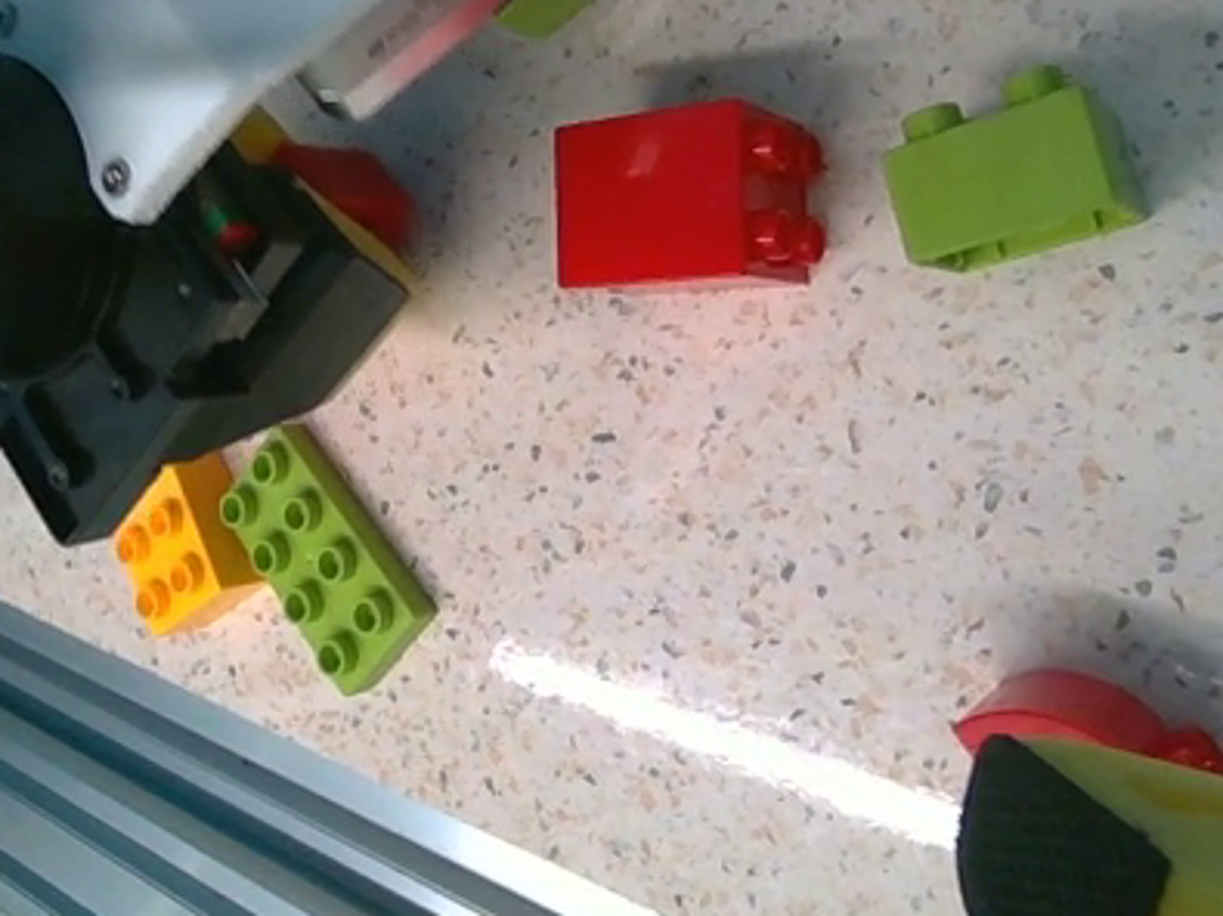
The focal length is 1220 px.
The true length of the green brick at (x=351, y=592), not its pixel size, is 6.3 cm.
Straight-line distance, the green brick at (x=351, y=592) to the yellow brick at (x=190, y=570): 4.6 cm.
